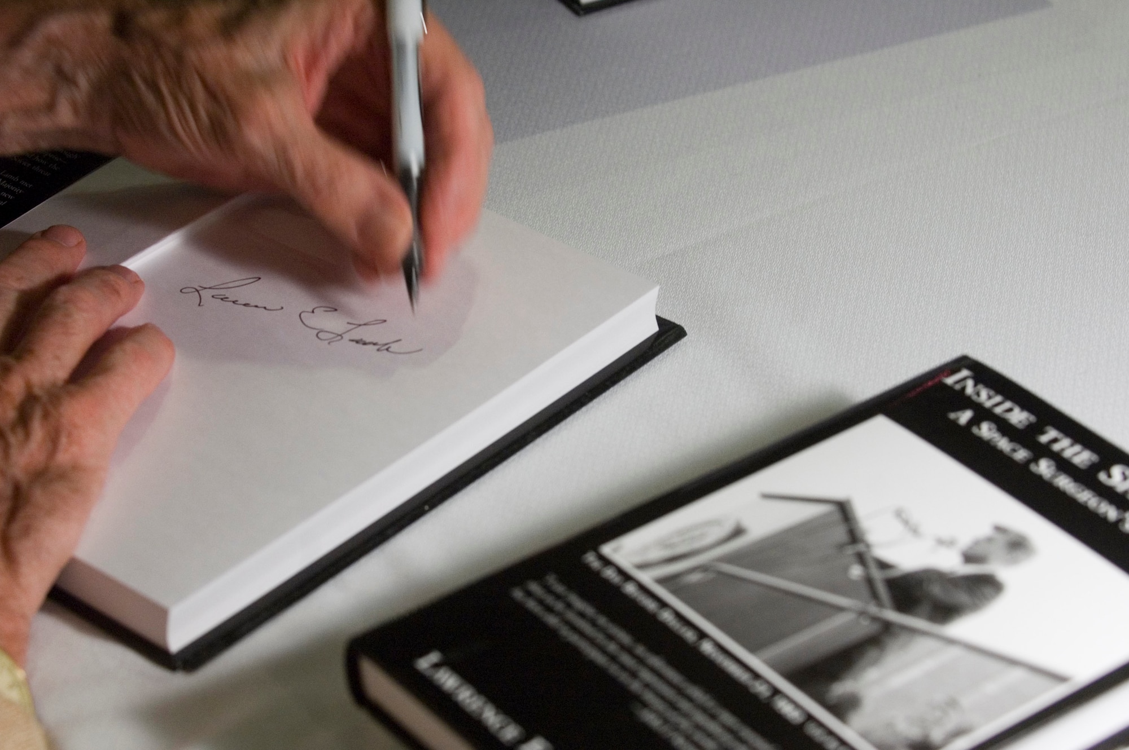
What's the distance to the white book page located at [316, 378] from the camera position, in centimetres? I'd estimate 53.4 centimetres.
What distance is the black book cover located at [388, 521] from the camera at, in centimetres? 51.3 centimetres.
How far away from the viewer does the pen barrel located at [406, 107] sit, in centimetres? 57.5 centimetres.
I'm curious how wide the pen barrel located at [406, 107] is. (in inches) Around 0.4 inches, I'd say.
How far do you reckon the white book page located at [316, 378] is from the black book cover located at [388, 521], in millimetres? Best guess: 54 millimetres.
